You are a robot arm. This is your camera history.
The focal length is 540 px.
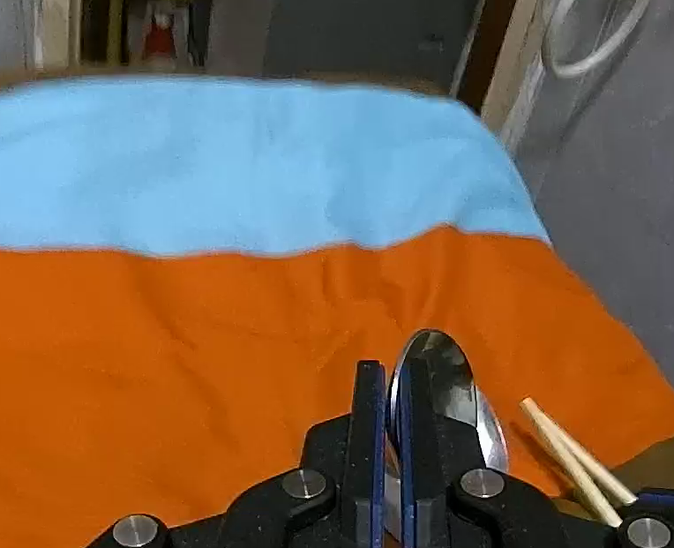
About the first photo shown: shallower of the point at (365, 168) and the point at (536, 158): The point at (365, 168).
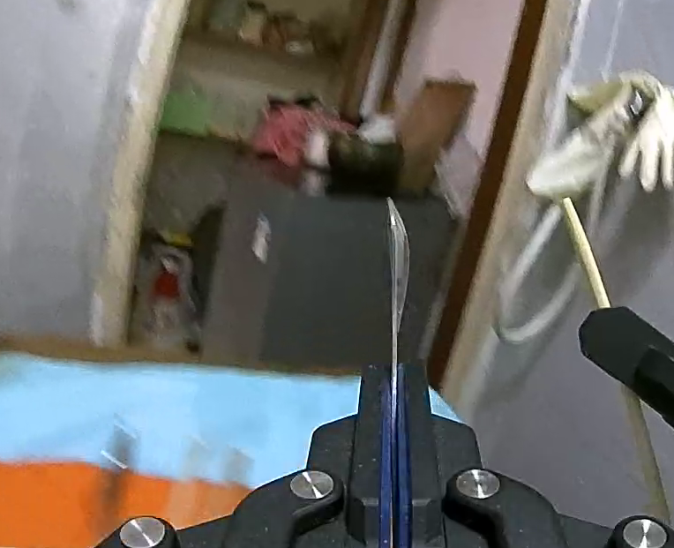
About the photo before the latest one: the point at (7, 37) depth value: 53.9 centimeters.
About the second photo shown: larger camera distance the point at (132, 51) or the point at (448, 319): The point at (448, 319).
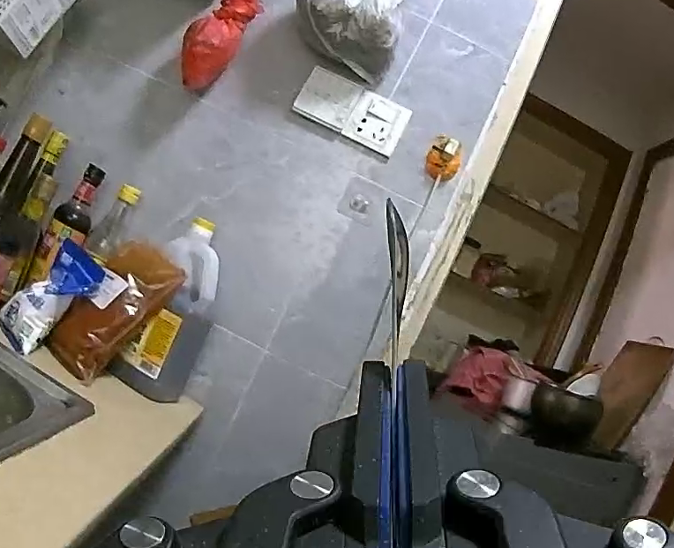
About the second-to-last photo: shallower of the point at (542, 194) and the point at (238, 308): The point at (542, 194).
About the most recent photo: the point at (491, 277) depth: 217.0 centimeters.
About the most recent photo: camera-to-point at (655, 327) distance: 152.2 centimeters.
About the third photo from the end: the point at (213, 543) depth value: 7.4 centimeters.
